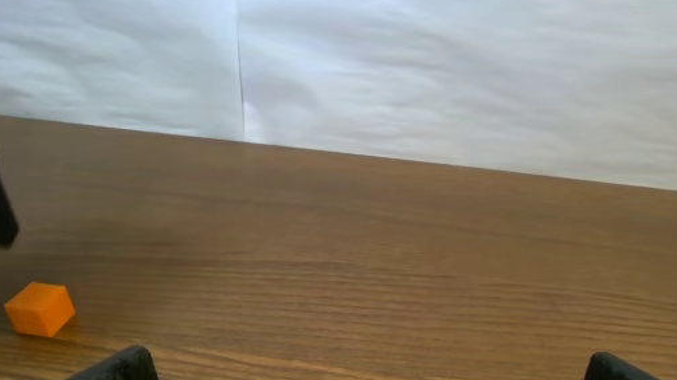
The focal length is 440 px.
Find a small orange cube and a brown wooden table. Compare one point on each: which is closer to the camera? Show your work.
Small orange cube: pixel (39, 312), depth ~ 30.2 cm
Brown wooden table: pixel (452, 263), depth ~ 43.0 cm
Depths: 30.2 < 43.0
Answer: small orange cube
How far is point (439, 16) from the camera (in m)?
0.529
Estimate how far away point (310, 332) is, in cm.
33.9
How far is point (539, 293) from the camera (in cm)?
40.2
